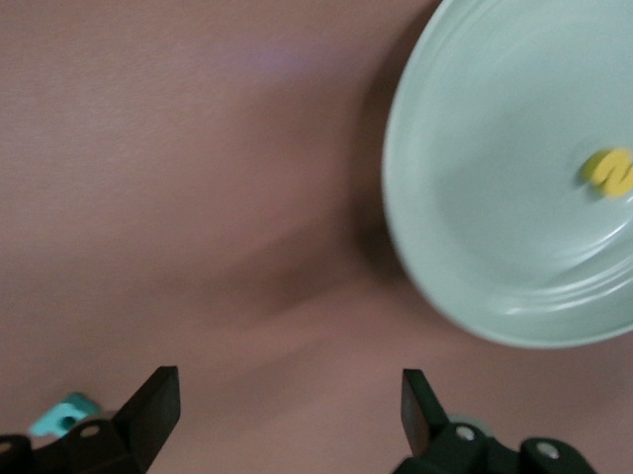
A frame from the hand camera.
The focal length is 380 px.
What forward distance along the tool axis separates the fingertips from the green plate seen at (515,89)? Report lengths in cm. about 2.7 centimeters
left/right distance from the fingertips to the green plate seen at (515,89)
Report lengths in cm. 10.3 centimeters to the right
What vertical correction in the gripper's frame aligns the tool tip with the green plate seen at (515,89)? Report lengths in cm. 12.7 centimeters up
